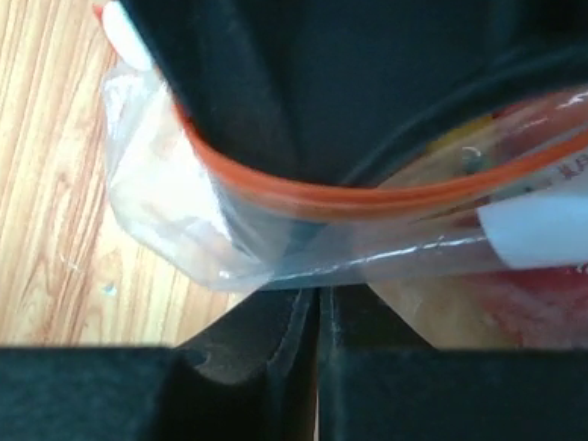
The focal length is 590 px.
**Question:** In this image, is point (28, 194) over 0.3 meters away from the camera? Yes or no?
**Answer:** no

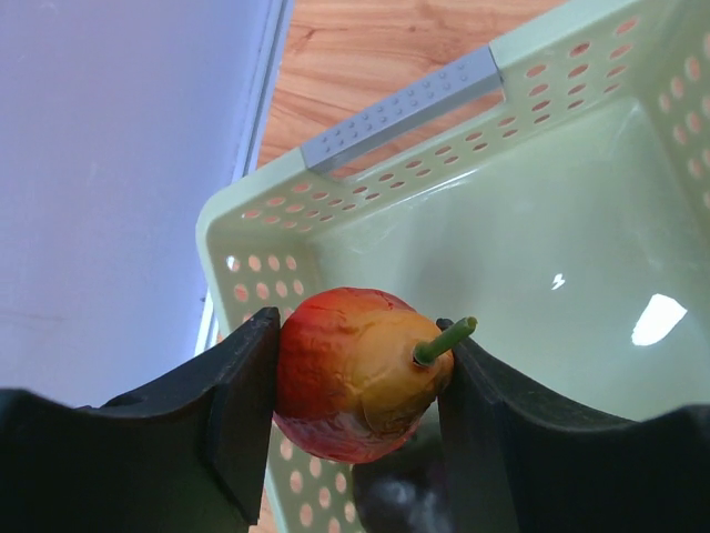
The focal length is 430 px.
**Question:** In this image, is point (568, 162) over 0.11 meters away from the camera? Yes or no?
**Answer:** yes

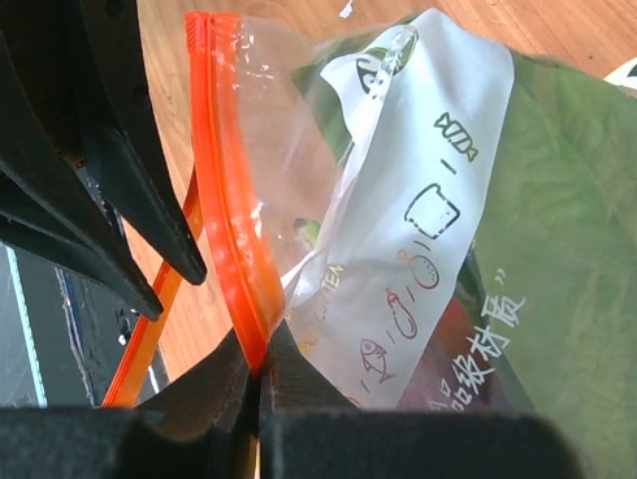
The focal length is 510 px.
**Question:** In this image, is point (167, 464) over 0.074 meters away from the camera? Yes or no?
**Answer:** no

